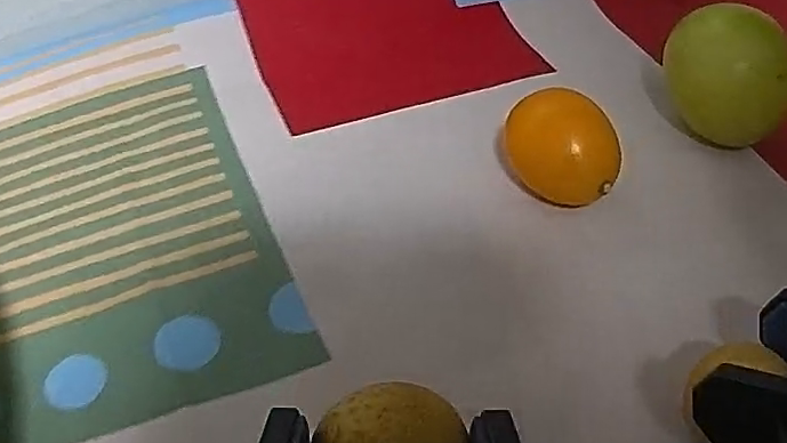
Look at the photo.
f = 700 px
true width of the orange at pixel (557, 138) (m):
0.032
